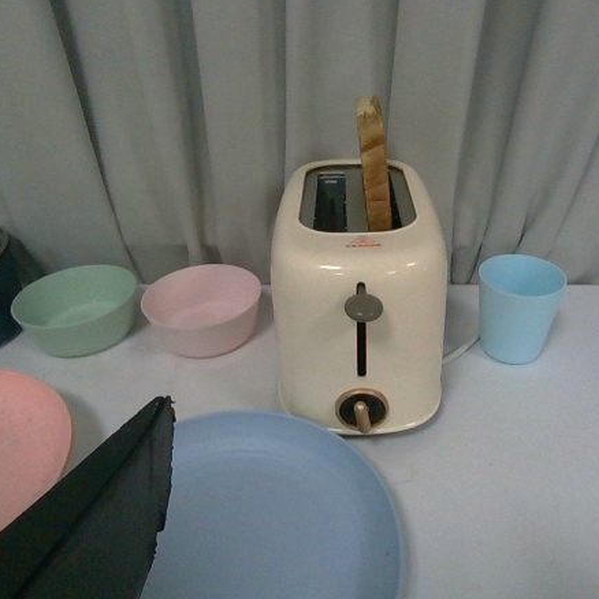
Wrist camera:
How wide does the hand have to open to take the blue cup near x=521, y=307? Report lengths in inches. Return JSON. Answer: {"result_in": 2.6}
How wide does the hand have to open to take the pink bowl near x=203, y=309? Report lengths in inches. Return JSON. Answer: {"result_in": 4.4}
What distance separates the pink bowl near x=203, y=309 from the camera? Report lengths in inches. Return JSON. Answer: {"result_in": 23.4}
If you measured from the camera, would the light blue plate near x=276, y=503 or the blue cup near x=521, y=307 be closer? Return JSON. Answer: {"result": "light blue plate"}
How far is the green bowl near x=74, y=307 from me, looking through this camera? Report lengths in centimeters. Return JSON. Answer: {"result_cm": 59.2}
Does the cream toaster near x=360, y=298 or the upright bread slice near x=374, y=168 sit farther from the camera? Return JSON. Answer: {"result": "upright bread slice"}
